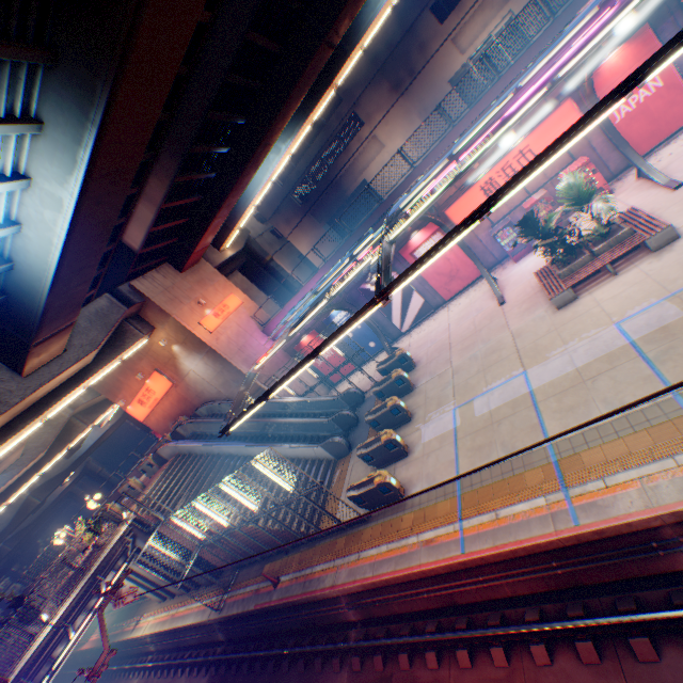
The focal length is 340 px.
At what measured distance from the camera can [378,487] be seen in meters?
12.3

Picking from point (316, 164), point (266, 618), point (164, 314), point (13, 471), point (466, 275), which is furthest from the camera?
point (316, 164)

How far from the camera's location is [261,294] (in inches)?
1308

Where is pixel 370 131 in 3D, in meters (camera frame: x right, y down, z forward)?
(3.01, -21.53, 35.06)

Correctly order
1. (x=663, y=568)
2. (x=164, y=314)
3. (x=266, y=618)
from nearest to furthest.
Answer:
(x=663, y=568) → (x=266, y=618) → (x=164, y=314)

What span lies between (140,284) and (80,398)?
1439cm

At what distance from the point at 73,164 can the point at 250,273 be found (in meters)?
25.2

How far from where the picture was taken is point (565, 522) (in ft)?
25.7

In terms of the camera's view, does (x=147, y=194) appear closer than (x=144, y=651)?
Yes

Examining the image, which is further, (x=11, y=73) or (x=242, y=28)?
(x=242, y=28)

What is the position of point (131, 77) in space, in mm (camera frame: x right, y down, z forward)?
(-4867, -6130, 7926)

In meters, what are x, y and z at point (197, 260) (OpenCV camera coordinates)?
(-10.43, -5.85, 24.81)

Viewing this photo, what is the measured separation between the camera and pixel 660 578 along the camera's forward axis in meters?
7.09

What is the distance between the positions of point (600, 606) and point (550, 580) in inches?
40.6

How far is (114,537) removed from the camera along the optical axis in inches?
690

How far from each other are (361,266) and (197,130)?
11257 mm

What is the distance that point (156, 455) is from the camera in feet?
73.3

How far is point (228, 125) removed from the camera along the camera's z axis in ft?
56.5

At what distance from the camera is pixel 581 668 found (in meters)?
6.95

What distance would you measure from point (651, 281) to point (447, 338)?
28.7ft

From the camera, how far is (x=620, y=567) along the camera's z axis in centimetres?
739

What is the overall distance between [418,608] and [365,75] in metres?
40.3
